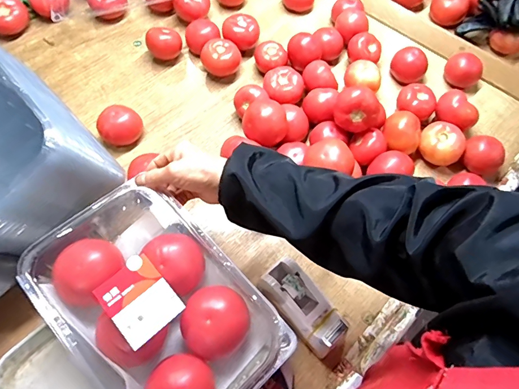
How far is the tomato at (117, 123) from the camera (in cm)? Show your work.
Edges: (96, 126), (143, 126)
Actual size ~ 8.4 cm
Size in pixels = 143 - 96 = 47 px
Focal length ~ 380 px
Distance = focal length * actual size / size in pixels = 380 * 8.4 / 47 = 67.9 cm
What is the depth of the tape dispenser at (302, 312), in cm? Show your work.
Edges: (270, 269), (342, 355)
Actual size ~ 16.0 cm
Size in pixels = sqrt((342 - 270)**2 + (355 - 269)**2) = 112 px
Distance = focal length * actual size / size in pixels = 380 * 16.0 / 112 = 54.3 cm
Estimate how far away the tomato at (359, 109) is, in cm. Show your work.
Edges: (333, 109), (381, 109)
Actual size ~ 8.2 cm
Size in pixels = 381 - 333 = 48 px
Distance = focal length * actual size / size in pixels = 380 * 8.2 / 48 = 64.9 cm
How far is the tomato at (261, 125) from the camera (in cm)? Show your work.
Edges: (266, 97), (265, 147)
Actual size ~ 8.4 cm
Size in pixels = sqrt((266 - 265)**2 + (147 - 97)**2) = 50 px
Distance = focal length * actual size / size in pixels = 380 * 8.4 / 50 = 63.8 cm
